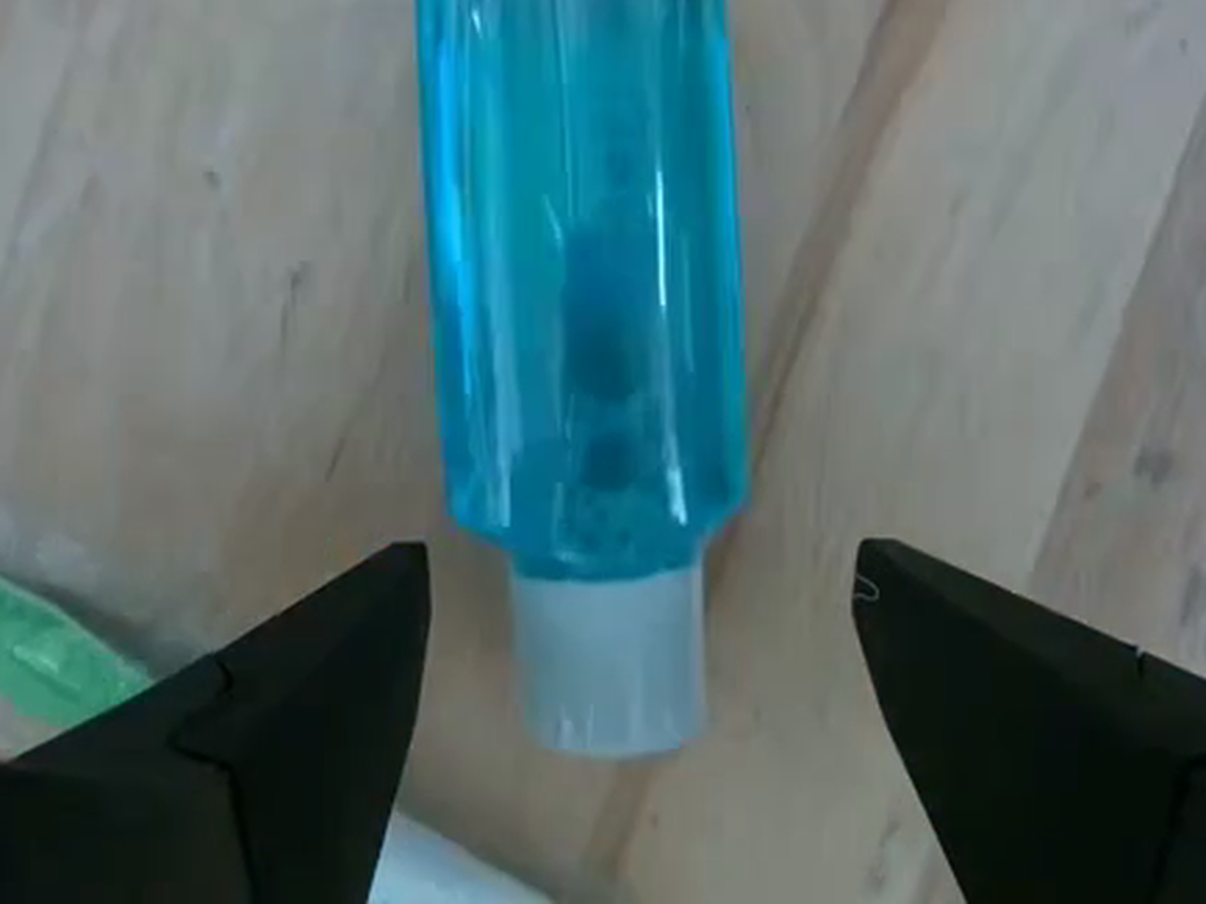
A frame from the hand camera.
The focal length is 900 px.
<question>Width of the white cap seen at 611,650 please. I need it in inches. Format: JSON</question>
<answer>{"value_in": 0.8}</answer>
